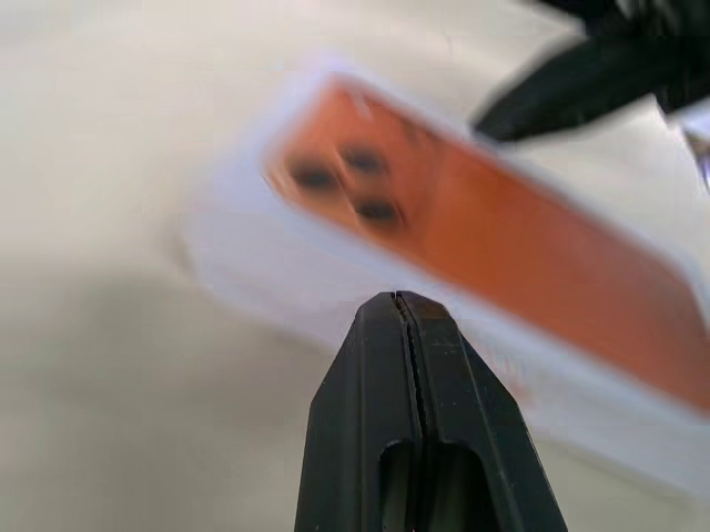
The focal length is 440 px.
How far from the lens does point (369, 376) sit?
2.56 inches

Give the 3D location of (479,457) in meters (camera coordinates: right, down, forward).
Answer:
(0.016, 0.024, 0.055)

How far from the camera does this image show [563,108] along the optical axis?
0.144 m

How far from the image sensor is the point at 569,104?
14.3 centimetres

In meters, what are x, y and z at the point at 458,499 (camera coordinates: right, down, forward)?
(0.014, 0.031, 0.059)

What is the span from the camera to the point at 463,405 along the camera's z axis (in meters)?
0.061

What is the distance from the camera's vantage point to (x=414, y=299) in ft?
0.288

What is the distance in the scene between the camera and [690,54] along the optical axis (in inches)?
5.28

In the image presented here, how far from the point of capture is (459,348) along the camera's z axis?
71 millimetres

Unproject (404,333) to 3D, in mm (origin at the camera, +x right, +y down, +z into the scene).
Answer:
(8, 11, 73)

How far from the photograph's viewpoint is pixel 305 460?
6.3 centimetres

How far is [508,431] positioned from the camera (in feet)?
0.198
